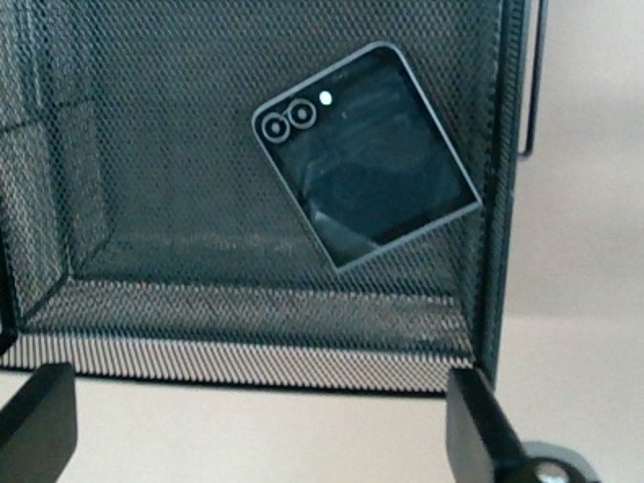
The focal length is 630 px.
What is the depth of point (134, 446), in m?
0.497
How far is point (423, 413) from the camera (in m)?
0.464
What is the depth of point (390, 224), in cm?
27.7
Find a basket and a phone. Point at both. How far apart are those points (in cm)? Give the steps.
Basket: pixel (136, 243), depth ≈ 43.3 cm
Phone: pixel (361, 154), depth ≈ 27.0 cm
Difference in the image plane ≈ 15.4 cm
Depth difference = 43.3 - 27.0 = 16.3 cm
Distance = sqrt(difference in the image plane^2 + depth difference^2) = sqrt(15.4^2 + 16.3^2) = 22.4 cm
